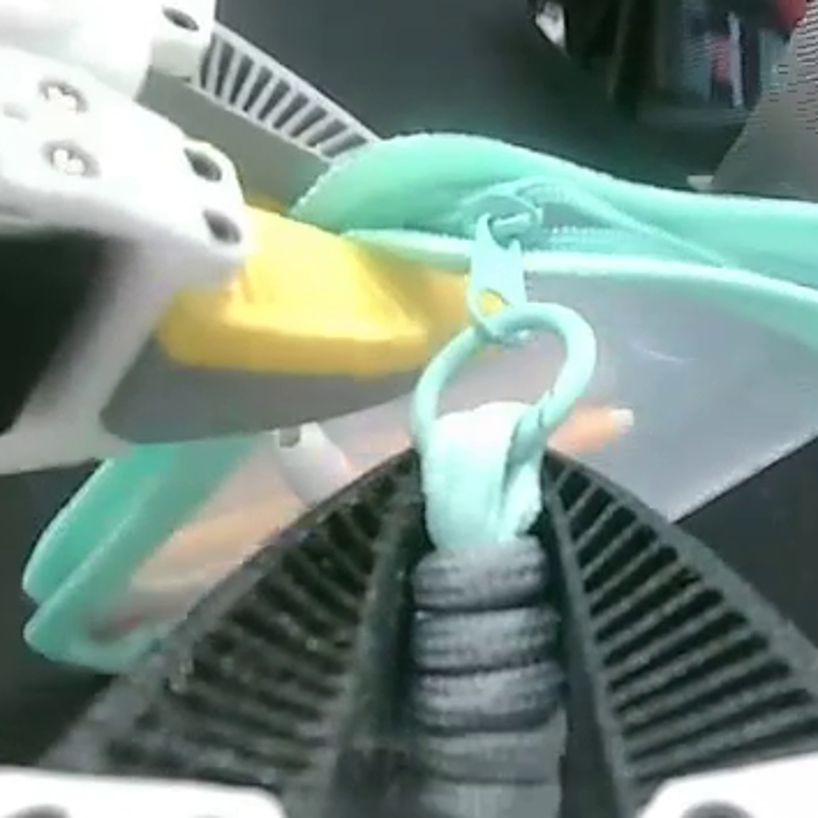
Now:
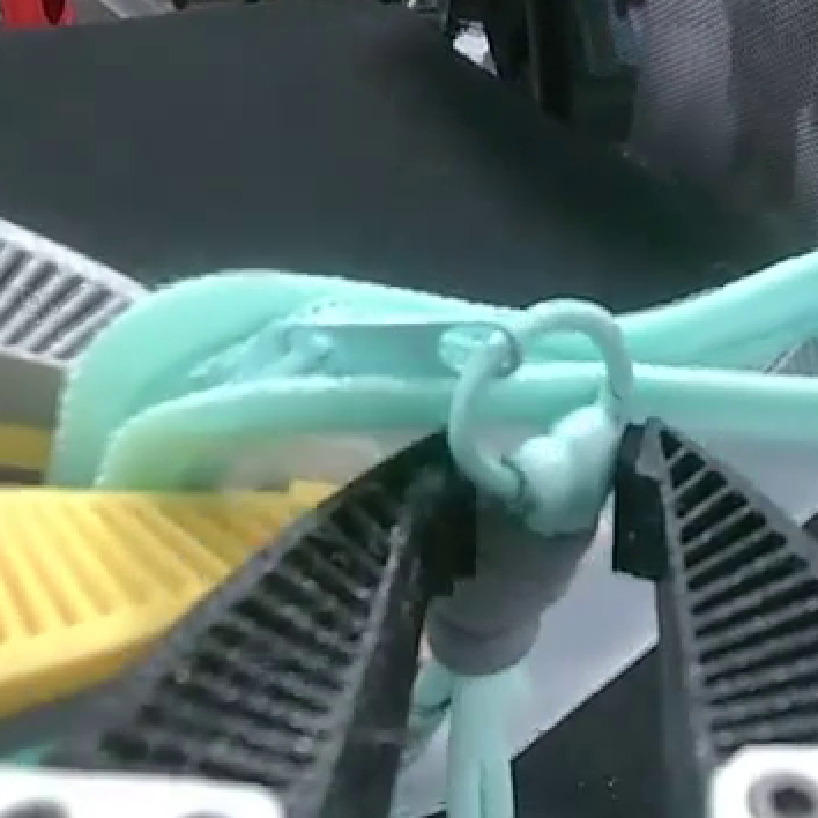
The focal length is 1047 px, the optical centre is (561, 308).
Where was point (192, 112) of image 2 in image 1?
[291, 38]
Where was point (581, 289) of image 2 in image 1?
hidden
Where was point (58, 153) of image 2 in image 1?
hidden
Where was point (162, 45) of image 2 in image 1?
out of view
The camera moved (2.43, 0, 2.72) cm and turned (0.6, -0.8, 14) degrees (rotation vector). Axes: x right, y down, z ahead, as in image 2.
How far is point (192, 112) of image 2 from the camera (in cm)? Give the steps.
Same point in image 1: (291, 38)
Lens distortion: small
Without the rotation = (291, 38) rotated by (-0.6, 0.8, -14) degrees = (251, 122)
Disparity in x = 251 − 192 = 59 px
Pixels from centre = 251 − 561 = -310 px
Depth = (focal length × move right − pixels from centre × move ahead) ÷ disparity = (1047 × 2.43 − (-310) × 2.72) ÷ 59 = (2544.21 − (-843.2)) ÷ 59 = 3387.41 ÷ 59 = 57.4 cm
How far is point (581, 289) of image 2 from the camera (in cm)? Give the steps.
Same point in image 1: hidden, so can't triangulate
Depth by eye ≈ 49.7 cm
